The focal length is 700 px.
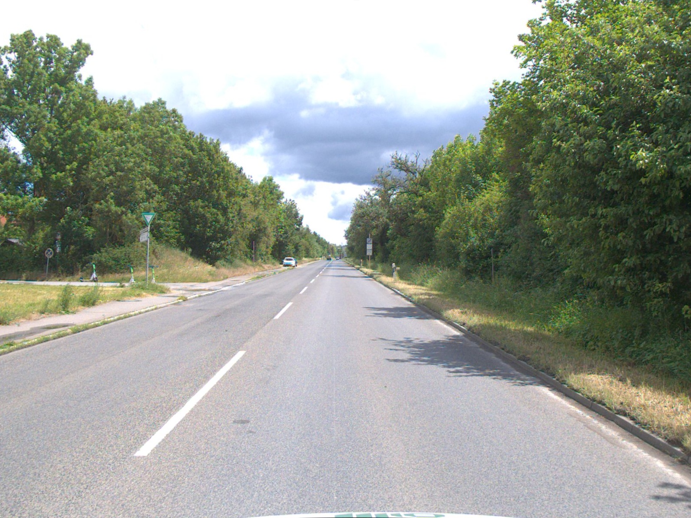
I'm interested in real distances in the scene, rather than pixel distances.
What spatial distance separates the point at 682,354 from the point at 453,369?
3.15m

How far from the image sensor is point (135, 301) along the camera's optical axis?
26.1m

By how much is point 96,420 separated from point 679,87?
322 inches

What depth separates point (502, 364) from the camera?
10.3 metres

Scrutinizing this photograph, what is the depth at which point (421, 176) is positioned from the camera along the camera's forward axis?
54.9 metres

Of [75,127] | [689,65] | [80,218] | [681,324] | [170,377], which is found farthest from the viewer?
[80,218]

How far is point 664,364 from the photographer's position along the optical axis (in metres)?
9.70

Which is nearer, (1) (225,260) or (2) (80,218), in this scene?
(2) (80,218)

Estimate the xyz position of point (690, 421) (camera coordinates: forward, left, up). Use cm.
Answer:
(594, -295, -133)

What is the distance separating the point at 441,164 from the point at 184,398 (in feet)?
138

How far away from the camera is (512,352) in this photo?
11.1 meters

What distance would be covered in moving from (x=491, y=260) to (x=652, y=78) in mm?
17543

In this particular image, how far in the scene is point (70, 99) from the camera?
157 feet

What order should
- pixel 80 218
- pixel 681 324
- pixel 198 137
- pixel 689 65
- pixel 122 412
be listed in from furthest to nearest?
pixel 198 137
pixel 80 218
pixel 681 324
pixel 689 65
pixel 122 412

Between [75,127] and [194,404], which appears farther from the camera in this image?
[75,127]

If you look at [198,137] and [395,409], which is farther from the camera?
[198,137]

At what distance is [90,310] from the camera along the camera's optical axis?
70.1 ft

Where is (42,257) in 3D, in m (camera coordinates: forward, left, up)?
(45.92, 19.82, 0.10)

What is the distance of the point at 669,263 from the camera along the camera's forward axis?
1051 centimetres

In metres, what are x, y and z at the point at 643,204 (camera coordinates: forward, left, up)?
(9.72, -4.17, 0.73)

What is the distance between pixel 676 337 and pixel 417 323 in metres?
7.05

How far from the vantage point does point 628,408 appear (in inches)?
264

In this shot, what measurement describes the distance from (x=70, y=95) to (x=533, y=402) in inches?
1841
